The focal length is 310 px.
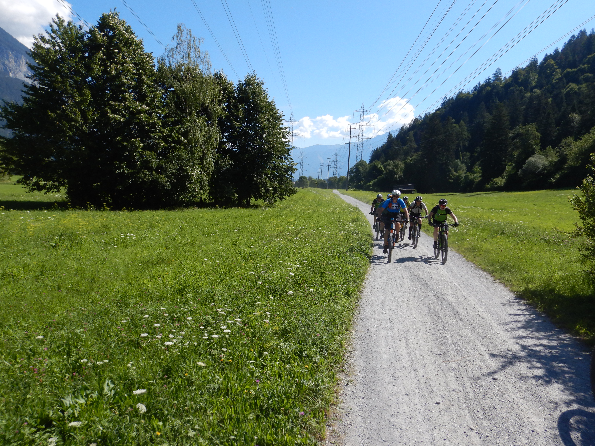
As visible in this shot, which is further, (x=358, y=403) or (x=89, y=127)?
(x=89, y=127)

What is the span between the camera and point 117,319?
206 inches

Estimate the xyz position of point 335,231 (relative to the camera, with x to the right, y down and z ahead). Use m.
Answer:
(1.99, 0.43, 16.47)

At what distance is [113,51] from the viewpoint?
22.8 meters

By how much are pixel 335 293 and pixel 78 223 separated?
12.1 metres

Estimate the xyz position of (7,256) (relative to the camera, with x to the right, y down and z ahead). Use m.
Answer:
(-7.64, 0.87, 8.30)

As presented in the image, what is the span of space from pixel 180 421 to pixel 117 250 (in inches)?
335

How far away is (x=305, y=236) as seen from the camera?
1449cm

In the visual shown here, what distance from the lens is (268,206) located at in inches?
1264

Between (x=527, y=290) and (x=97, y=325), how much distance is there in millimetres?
9189

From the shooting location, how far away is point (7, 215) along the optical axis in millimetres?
14961

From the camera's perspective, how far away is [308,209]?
98.9ft

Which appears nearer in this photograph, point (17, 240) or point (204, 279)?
point (204, 279)

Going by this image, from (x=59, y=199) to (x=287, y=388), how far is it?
1240 inches

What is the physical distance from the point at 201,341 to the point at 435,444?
3.20 m

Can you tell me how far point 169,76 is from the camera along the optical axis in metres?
24.5

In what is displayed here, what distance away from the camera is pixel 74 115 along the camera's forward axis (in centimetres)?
2067

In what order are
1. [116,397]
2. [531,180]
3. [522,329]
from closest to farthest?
[116,397] < [522,329] < [531,180]

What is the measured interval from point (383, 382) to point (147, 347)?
3.22 meters

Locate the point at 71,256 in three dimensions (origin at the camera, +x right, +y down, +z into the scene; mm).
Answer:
(-6320, 943, 8820)

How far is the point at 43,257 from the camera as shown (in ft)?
27.8

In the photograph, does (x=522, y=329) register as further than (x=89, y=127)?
No

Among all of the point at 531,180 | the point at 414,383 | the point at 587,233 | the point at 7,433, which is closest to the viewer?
the point at 7,433
